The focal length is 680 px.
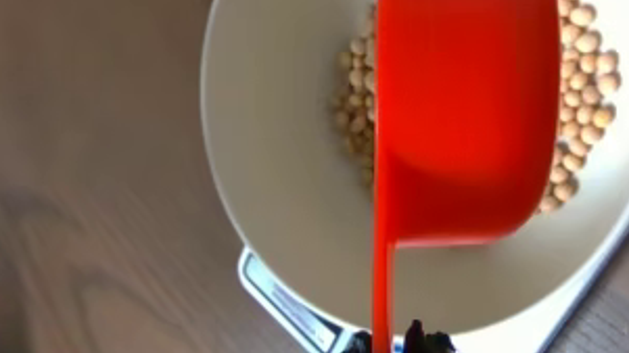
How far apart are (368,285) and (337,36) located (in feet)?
0.35

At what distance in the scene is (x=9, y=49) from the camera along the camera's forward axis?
20.43 inches

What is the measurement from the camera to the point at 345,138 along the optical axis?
0.29 m

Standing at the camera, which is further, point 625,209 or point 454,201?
point 625,209

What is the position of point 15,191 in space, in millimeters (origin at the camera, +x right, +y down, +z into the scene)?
(-219, 10, 522)

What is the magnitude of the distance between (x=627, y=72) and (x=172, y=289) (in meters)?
0.30

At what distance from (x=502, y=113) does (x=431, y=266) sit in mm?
168

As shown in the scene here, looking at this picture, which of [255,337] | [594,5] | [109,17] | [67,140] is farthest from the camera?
[67,140]

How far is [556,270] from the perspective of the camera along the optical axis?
0.20 meters

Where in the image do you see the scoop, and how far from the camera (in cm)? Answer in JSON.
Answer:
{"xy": [467, 67], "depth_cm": 8.8}

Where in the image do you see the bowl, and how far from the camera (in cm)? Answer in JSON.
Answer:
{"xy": [262, 26], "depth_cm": 26.4}

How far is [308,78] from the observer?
0.926 feet

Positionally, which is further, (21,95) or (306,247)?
(21,95)

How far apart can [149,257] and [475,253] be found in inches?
9.72

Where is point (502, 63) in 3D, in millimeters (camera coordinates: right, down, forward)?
(25, -15, 89)

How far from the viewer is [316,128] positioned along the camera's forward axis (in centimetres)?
28.5

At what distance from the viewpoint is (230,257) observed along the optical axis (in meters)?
0.40

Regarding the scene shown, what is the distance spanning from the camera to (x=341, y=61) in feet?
0.94

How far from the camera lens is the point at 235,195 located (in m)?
0.26
